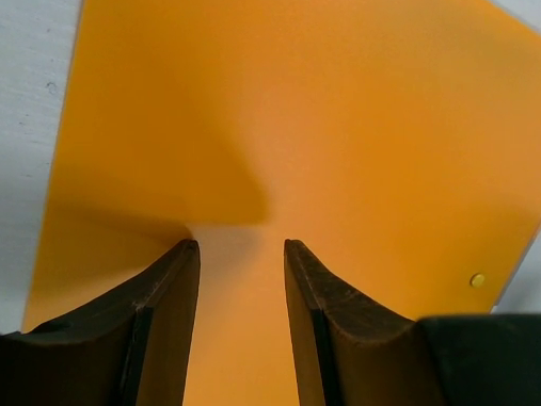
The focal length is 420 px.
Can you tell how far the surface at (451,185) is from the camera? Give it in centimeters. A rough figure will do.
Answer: It's roughly 19 centimetres from the lens.
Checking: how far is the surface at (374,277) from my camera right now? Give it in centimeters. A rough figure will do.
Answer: Somewhere near 20 centimetres.
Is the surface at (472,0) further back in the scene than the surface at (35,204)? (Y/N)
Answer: Y.
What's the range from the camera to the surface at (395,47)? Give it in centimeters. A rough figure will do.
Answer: Roughly 15 centimetres from the viewpoint.
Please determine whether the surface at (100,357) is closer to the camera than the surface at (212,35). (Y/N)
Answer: Y.
